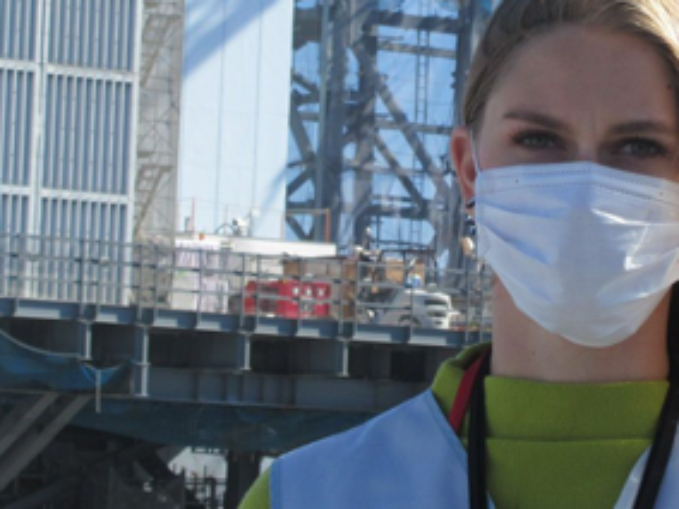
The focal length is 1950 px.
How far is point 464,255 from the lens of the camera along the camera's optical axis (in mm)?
49368

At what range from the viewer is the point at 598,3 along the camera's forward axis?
4092 millimetres

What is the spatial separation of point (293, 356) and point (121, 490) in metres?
4.83

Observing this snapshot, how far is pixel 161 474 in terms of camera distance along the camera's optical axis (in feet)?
131

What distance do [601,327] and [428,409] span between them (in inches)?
17.1

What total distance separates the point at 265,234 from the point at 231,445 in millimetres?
11221

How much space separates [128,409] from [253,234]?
39.3 ft

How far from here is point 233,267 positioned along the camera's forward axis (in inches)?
1685

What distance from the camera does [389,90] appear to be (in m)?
50.3

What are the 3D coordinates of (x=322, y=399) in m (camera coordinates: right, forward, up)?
(-0.31, 36.68, -2.72)

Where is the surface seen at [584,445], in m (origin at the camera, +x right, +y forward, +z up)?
(0.51, 4.08, -0.40)

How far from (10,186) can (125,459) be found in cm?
590

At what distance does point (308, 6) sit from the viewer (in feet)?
165

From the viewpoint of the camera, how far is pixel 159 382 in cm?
3585

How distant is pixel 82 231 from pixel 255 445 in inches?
225

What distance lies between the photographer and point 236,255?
40100 millimetres

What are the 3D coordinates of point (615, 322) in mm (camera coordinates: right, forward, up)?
(586, 4114, -145)

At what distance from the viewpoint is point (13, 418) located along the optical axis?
117ft
